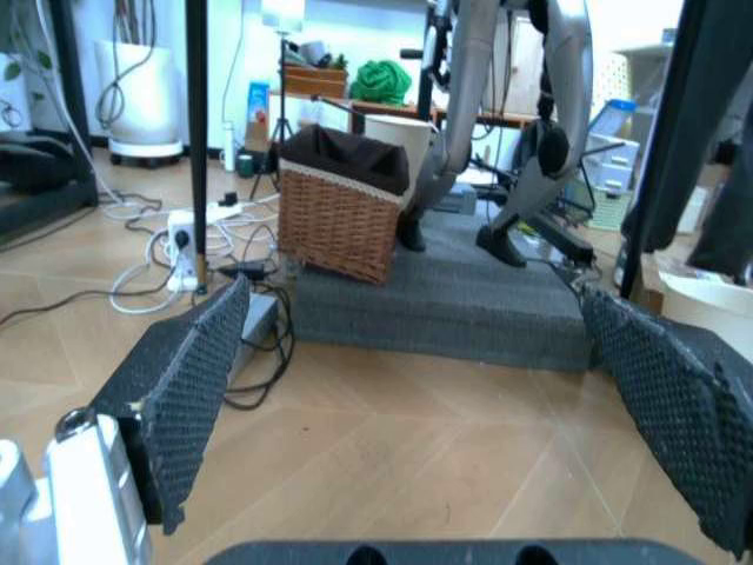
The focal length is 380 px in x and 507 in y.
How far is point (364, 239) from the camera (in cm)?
94.4
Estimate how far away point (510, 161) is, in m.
2.32
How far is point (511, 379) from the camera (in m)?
0.92
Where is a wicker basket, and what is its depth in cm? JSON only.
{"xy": [338, 223], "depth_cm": 93.5}
